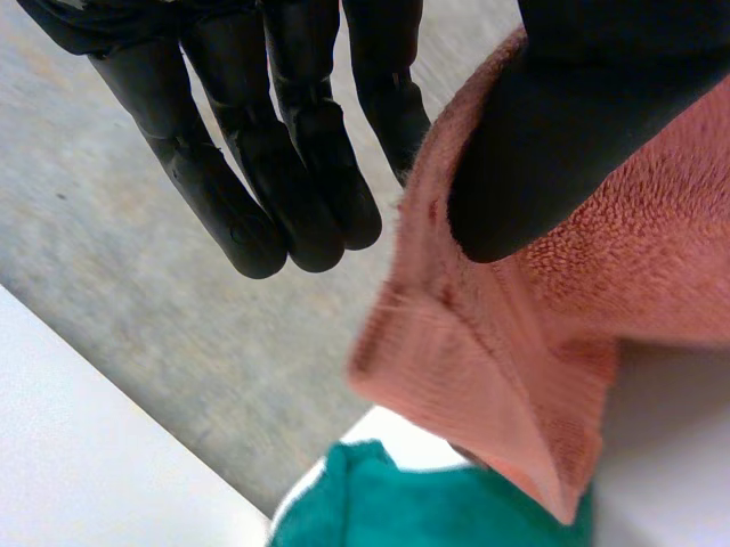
Checking: how far is the surface at (351,295) from my camera right now? I need it in inches. Estimated at 22.9 in.
Distance from camera to the surface at (470,58): does it exceed 10 in? (yes/no) Yes.
What depth does the camera see the surface at (62,328) at? I need it in inches. It's about 20.2 in away.
